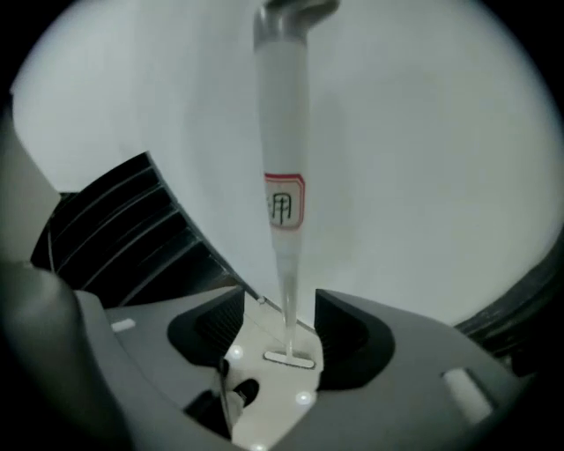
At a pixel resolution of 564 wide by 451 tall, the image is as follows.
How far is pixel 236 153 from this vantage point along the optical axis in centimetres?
22.9

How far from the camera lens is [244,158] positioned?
22.5 cm

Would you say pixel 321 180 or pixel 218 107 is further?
pixel 218 107

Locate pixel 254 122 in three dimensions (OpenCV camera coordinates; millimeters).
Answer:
(-43, -155, 173)

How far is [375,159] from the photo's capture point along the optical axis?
4.54 inches

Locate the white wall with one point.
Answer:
[424,158]

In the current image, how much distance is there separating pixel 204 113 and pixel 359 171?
0.33 m

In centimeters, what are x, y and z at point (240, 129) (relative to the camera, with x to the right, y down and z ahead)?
(-7.3, -16.2, 19.5)

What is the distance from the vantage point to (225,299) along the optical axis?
0.07 metres

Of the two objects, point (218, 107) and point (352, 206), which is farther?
point (218, 107)

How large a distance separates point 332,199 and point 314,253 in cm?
11.0

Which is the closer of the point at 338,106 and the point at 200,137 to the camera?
the point at 338,106

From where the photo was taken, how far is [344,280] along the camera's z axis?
8.92 inches

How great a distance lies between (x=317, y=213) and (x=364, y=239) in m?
0.08

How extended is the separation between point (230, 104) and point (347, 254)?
321 millimetres

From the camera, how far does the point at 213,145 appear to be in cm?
25.4

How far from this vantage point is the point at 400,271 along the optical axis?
15.0cm

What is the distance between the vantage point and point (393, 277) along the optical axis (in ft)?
0.53
